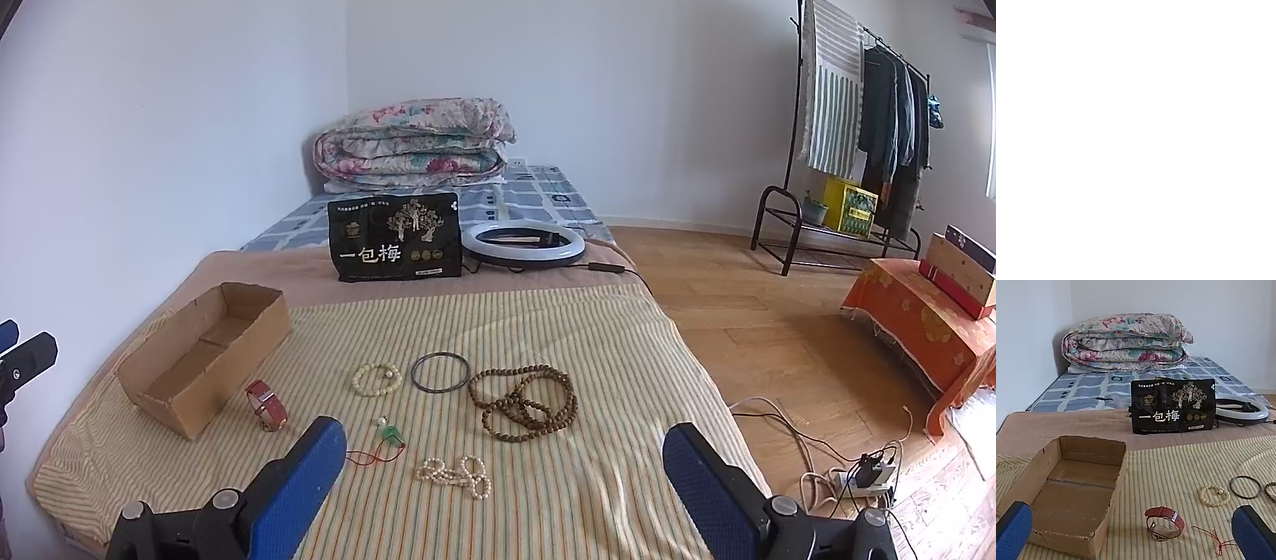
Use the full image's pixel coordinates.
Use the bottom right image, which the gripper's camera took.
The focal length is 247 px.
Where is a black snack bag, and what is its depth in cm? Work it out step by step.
Position in the image: (1172, 407)
Opposite edges: (1171, 378), (1174, 432)
Apparent size = sqrt((1174 - 1171)^2 + (432 - 378)^2) = 54 px
Real size: about 15.0 cm
Depth = focal length * real size / apparent size = 247 * 15.0 / 54 = 68.6 cm
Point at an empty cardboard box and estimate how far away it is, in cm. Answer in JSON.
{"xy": [1069, 496], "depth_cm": 45.6}
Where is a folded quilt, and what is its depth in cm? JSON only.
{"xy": [1126, 342], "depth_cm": 131.4}
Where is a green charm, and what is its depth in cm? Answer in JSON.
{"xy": [1218, 540], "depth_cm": 35.4}
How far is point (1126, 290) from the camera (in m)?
1.583
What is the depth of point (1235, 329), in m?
1.705
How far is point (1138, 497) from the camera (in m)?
0.454
